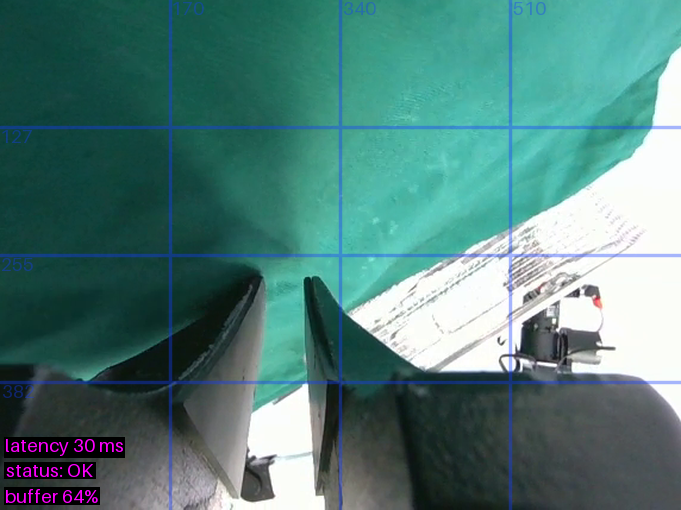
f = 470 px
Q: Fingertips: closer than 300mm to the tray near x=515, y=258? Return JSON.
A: {"estimate": true}
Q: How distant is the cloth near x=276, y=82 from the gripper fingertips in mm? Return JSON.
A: {"estimate_mm": 76}
